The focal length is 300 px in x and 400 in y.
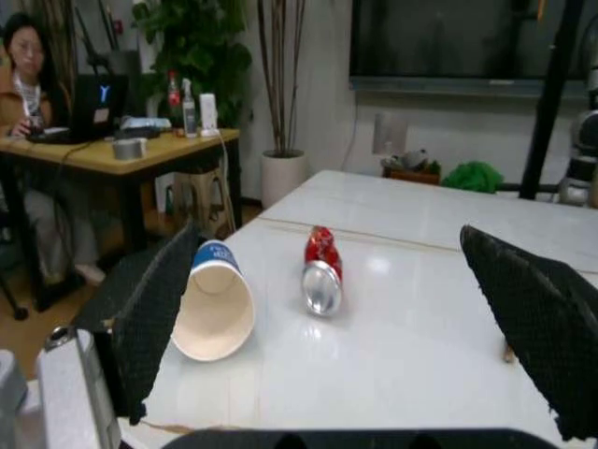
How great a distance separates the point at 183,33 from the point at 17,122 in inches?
47.85

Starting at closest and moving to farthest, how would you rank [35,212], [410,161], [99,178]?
[99,178] < [35,212] < [410,161]

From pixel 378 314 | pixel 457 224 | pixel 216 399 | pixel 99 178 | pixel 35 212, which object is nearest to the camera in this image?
pixel 216 399

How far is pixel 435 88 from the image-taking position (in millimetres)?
2100

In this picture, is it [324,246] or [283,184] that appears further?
[283,184]

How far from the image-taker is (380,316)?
389mm

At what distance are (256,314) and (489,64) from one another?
2.207 meters

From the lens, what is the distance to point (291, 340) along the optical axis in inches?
13.97

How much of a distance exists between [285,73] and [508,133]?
5.756ft

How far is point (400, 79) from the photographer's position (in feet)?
7.178

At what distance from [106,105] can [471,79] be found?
7.273ft

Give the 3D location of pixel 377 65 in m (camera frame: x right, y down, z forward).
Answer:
(0.601, -0.899, 2.243)

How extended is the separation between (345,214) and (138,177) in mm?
918

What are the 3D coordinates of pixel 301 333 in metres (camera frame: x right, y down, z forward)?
(0.006, 0.096, 0.365)

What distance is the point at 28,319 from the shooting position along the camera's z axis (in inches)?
66.20

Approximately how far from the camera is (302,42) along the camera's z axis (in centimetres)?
255.0

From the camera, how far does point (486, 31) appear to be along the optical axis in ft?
6.264

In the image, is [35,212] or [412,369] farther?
[35,212]

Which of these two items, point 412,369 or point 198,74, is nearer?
point 412,369

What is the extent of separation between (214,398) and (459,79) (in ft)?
7.488

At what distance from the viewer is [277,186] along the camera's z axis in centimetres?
246.6

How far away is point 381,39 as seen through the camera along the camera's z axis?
2.182m

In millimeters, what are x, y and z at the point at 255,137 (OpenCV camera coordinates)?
(-401, -663, 2996)
